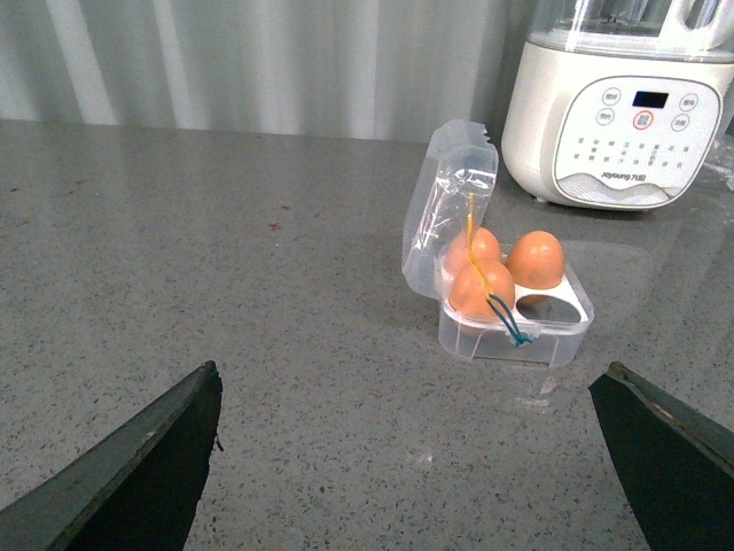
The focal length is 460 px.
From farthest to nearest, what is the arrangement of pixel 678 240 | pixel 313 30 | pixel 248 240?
pixel 313 30, pixel 678 240, pixel 248 240

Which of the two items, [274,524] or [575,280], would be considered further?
[575,280]

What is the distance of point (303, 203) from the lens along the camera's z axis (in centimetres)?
51.5

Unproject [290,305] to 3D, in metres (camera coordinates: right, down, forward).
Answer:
(-0.057, 0.018, 0.347)

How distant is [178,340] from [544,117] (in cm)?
42.2

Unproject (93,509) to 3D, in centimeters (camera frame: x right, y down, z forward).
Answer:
(-3.6, 3.0, 6.0)

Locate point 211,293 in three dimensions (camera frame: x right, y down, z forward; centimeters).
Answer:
(-12.0, 0.8, 35.5)

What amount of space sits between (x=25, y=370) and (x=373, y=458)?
219 millimetres

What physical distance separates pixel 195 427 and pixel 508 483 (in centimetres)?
19.0

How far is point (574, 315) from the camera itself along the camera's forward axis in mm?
306

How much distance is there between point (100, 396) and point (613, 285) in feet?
1.311

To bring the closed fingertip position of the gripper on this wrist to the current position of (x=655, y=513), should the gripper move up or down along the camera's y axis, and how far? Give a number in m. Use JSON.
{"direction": "down", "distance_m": 0.021}

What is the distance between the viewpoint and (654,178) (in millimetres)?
475

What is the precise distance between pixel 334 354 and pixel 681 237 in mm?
421

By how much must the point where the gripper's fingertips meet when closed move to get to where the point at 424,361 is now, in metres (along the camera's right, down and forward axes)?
(0.030, 0.030, 0.199)

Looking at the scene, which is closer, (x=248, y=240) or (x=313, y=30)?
(x=248, y=240)

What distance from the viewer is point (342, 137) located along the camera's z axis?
2.471 ft

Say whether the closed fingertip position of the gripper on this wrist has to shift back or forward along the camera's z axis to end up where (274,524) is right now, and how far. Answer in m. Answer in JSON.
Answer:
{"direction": "forward", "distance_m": 0.103}

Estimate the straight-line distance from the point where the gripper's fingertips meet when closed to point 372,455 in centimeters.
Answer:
15.3

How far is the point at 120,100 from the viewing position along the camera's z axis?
72.6cm

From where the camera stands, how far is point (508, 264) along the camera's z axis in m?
0.338

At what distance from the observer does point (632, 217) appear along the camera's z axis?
53.0cm

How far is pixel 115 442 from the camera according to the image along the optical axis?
0.073 meters

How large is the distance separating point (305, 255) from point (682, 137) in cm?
39.3

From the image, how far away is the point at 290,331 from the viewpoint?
1.054 feet

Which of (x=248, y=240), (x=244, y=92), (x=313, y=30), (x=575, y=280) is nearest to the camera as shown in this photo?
(x=575, y=280)

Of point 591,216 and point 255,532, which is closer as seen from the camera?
point 255,532
